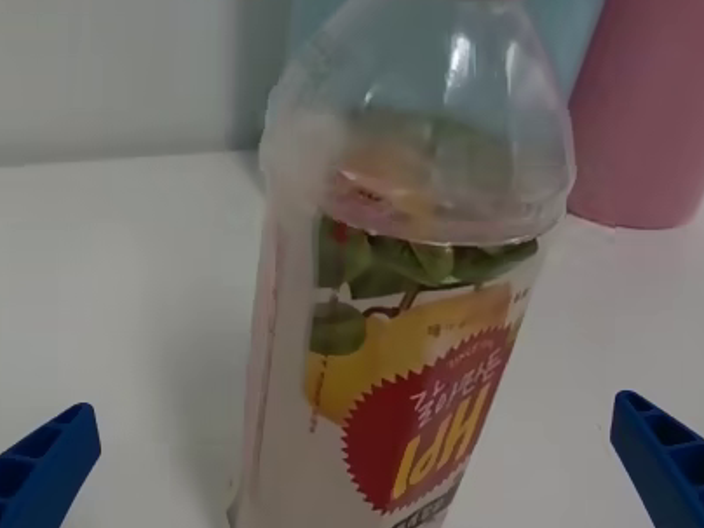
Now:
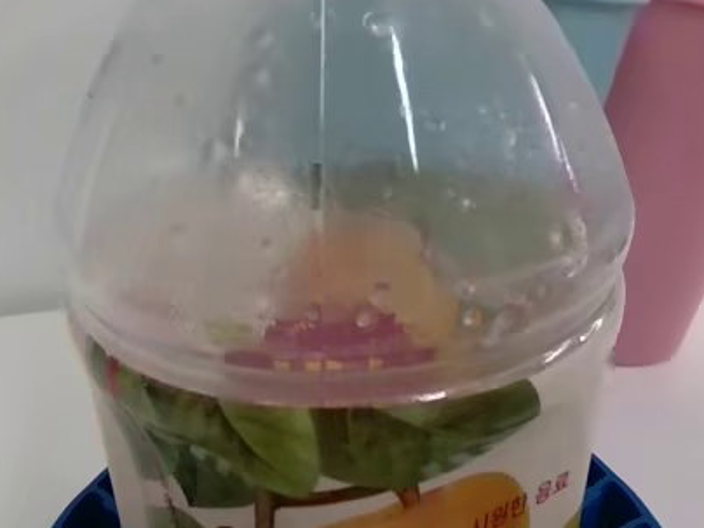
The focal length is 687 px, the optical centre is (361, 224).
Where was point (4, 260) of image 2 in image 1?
[41, 108]
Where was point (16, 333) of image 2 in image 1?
[54, 177]
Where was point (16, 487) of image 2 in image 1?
[60, 295]
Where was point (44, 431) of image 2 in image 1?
[84, 254]
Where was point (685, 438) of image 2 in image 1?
[692, 289]
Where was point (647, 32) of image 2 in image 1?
out of view
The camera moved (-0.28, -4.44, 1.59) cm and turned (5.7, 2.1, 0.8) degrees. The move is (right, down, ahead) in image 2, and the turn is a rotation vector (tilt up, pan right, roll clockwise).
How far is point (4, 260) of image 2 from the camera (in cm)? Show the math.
In image 1: (41, 108)
Lens distortion: small
With the camera's turn undone = (41, 108) rotated by (-5.7, -2.1, -0.8) degrees = (13, 181)
Parallax in y = 181 − 260 = -79 px
Pixels from centre = 181 − 224 = -43 px
Depth = (focal length × move down − pixels from centre × move ahead) ÷ parallax = (687 × (-4.44) − (-43) × 1.59) ÷ (-79) = (-3050.28 − (-68.37)) ÷ (-79) = -2981.91 ÷ (-79) = 37.7 cm
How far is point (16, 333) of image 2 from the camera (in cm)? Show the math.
In image 1: (54, 177)
Lens distortion: small
With the camera's turn undone = (54, 177) rotated by (-5.7, -2.1, -0.8) degrees = (24, 250)
Parallax in y = 250 − 333 = -83 px
Pixels from centre = 250 − 224 = 26 px
Depth = (focal length × move down − pixels from centre × move ahead) ÷ parallax = (687 × (-4.44) − 26 × 1.59) ÷ (-83) = (-3050.28 − 41.34) ÷ (-83) = -3091.62 ÷ (-83) = 37.2 cm
